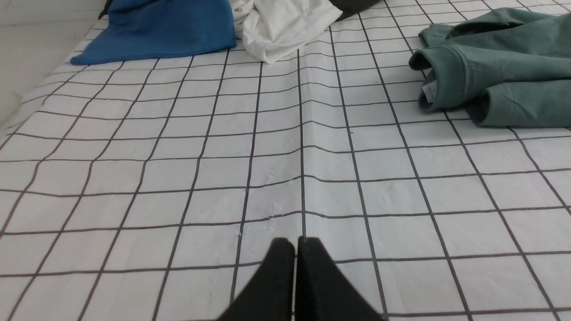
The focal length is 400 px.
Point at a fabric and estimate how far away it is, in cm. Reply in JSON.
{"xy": [284, 22], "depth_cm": 55.5}
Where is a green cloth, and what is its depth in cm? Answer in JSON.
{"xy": [496, 57], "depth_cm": 36.8}
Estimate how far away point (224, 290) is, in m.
0.261
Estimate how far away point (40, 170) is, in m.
0.364
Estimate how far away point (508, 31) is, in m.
0.432
